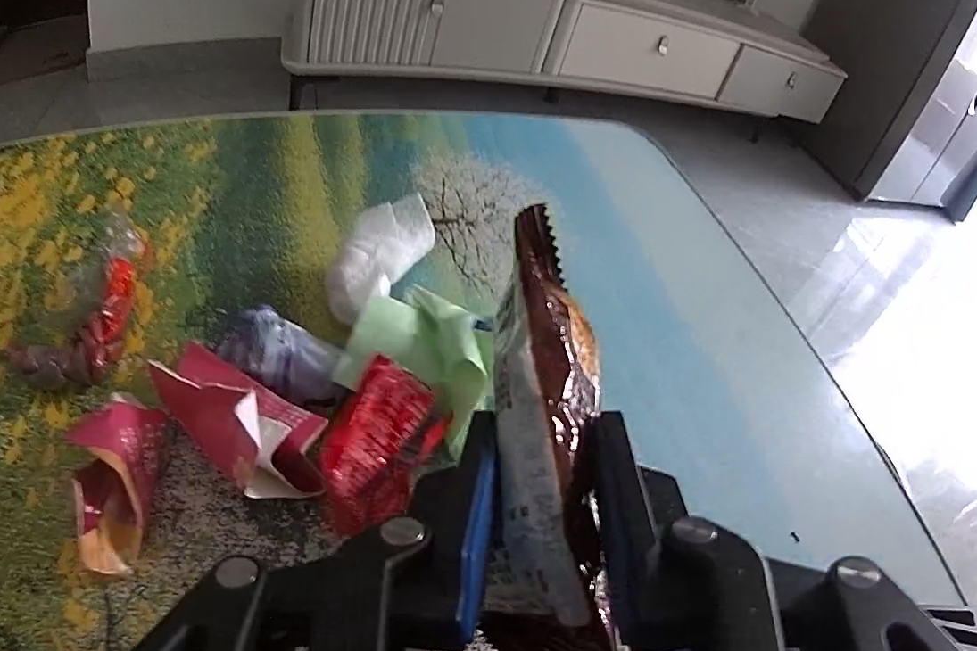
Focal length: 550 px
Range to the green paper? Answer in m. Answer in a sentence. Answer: In this image, the depth of the green paper is roughly 0.216 m.
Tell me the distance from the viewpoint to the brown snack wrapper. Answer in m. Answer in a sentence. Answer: Judging by eye, the brown snack wrapper is 0.110 m from the camera.
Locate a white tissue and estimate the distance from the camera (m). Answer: 376,263, 0.245 m
